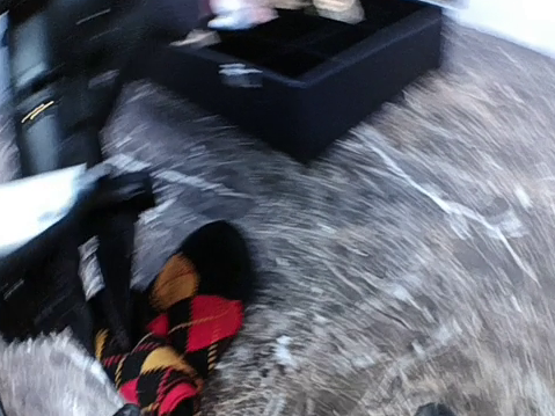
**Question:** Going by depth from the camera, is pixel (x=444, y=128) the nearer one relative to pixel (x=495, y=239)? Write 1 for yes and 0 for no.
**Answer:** 0

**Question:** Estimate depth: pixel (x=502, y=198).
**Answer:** approximately 273 mm

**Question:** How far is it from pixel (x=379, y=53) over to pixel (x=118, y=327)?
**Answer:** approximately 288 mm

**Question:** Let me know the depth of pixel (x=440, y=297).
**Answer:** approximately 226 mm

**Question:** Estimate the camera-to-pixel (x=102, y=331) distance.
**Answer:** approximately 209 mm

